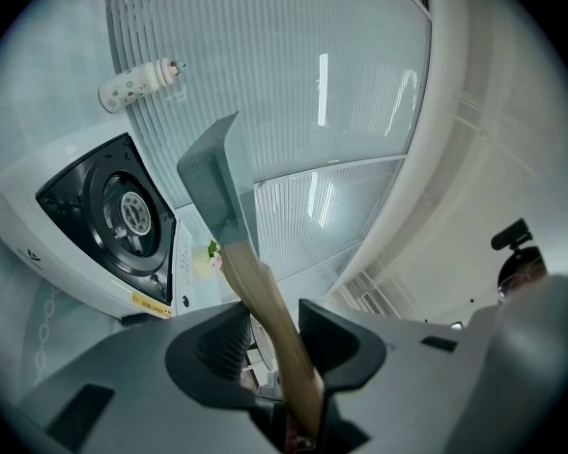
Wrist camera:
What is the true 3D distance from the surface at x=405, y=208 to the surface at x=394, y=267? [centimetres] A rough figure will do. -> approximately 135 centimetres
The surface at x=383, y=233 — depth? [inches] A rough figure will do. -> approximately 76 inches
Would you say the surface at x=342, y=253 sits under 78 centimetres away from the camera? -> no
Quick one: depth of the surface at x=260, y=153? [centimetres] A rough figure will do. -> approximately 53 centimetres
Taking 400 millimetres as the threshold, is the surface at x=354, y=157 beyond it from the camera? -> yes
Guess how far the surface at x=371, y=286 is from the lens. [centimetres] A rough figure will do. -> approximately 304 centimetres
